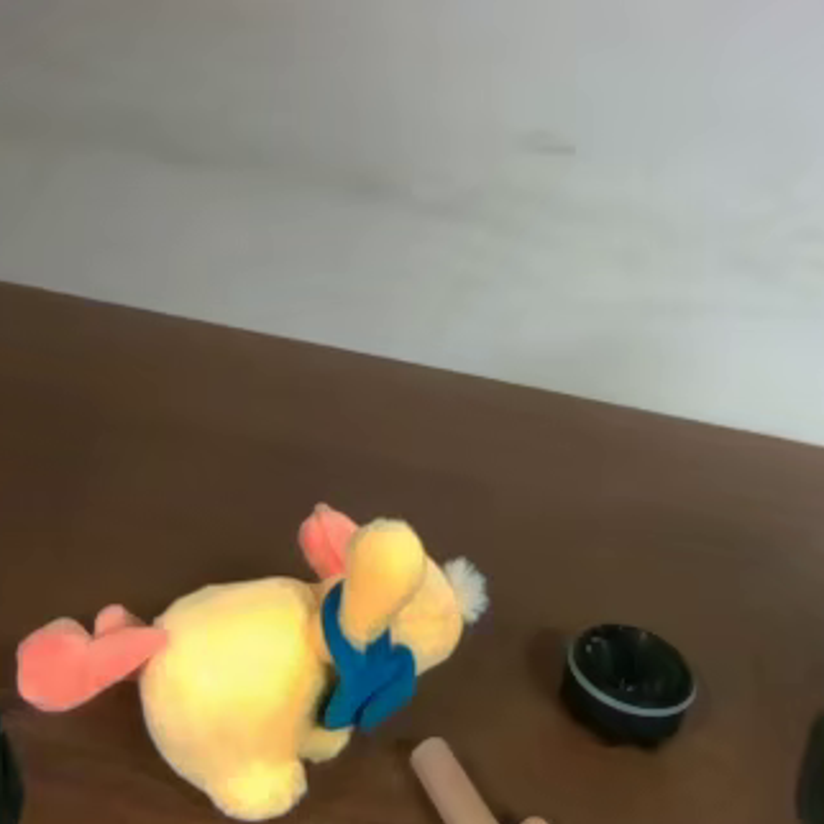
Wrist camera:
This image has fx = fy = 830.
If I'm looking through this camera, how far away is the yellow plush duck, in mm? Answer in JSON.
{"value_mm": 266}
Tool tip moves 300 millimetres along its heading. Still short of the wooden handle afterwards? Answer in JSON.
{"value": false}
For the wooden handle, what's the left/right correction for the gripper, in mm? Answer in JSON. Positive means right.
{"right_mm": 19}
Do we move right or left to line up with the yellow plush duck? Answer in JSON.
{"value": "left"}
